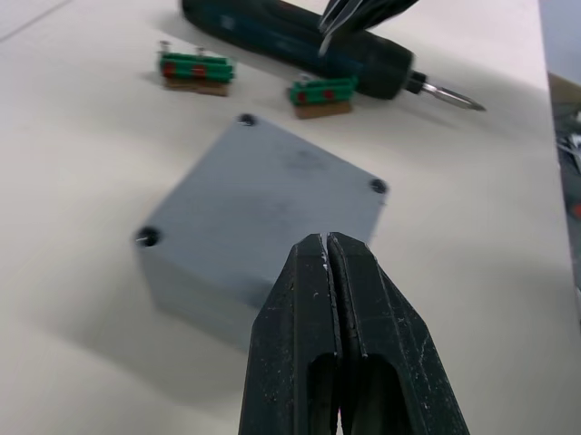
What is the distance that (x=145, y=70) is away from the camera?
231 millimetres

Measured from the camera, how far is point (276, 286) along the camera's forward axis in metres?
0.070

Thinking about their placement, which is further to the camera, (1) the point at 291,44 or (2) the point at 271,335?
(1) the point at 291,44

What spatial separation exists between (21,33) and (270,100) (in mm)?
162

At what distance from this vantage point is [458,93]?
307 millimetres

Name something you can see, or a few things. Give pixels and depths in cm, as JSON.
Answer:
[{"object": "black electric screwdriver", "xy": [300, 41], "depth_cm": 24.1}, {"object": "lid", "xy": [273, 194], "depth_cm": 13.8}]

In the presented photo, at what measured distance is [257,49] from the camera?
0.254m

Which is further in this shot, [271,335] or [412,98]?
[412,98]

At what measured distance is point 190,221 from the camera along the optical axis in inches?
4.83

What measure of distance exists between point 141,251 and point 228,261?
0.093 feet

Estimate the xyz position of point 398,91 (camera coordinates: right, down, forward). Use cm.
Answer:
(7.6, -9.1, 25.4)

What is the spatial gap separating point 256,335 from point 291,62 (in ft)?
0.775

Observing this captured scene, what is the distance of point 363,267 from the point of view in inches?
2.90

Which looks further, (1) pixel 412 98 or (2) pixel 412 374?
(1) pixel 412 98

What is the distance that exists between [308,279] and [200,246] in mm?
60

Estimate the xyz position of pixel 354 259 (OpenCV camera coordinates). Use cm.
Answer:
(1.3, 0.9, 7.6)

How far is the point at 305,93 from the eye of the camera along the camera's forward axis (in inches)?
9.26

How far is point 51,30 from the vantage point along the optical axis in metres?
0.230
